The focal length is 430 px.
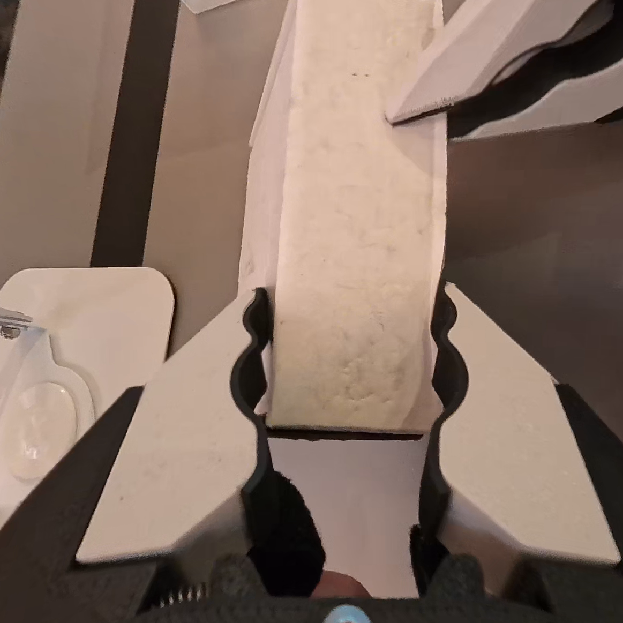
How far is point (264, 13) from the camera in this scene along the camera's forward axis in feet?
1.046

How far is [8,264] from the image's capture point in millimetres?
366

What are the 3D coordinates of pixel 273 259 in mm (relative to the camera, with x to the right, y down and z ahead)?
(-11, -16, 136)

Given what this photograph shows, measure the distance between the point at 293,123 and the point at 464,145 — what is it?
13.8 centimetres

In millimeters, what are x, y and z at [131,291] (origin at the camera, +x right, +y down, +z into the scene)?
(-118, -13, 302)

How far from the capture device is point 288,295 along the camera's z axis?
12.8cm

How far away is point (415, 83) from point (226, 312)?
0.284 ft

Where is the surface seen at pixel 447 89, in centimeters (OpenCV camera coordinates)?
(4.0, -6.4, 12.5)

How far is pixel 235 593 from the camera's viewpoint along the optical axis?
2.17 inches

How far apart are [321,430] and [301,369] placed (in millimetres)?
19

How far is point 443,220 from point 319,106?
53 mm

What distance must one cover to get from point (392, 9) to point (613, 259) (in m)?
0.144

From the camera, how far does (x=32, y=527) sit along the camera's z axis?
67 millimetres

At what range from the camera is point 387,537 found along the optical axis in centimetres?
20.3

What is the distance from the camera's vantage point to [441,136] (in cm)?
13.8

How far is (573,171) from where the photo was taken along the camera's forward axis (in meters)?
0.209

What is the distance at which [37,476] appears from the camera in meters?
0.286

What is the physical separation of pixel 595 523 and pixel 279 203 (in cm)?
11.3
